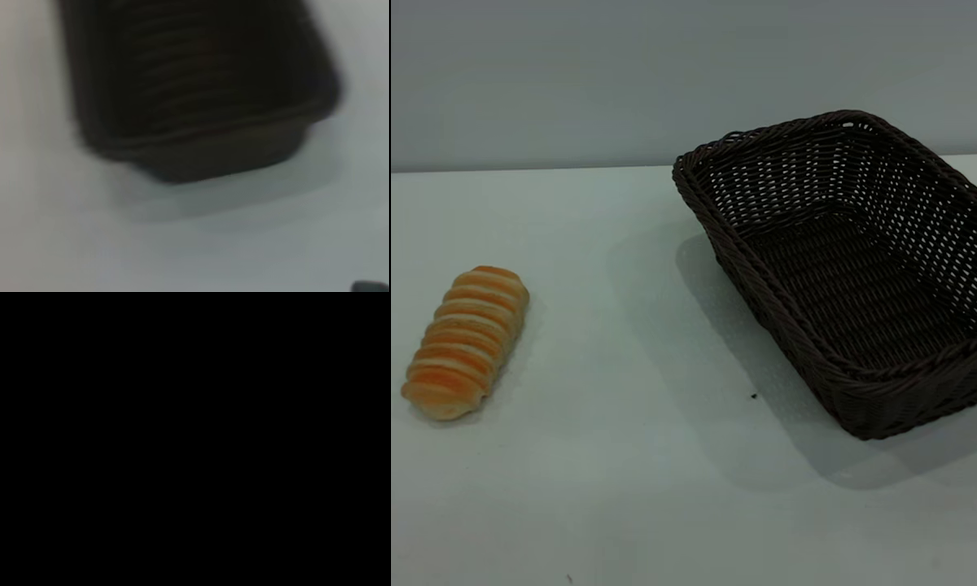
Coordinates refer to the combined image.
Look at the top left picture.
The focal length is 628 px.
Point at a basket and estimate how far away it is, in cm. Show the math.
Location: (224, 149)
Edges: (66, 58), (313, 18)
Size in the image = √((313 - 66)² + (58 - 18)²) = 250 px
Real size ≈ 18.4 cm
Depth = focal length · real size / size in the image = 628 · 18.4 / 250 = 46.2 cm
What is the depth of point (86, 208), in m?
0.516
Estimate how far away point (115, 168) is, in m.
0.538
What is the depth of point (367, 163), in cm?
54.0
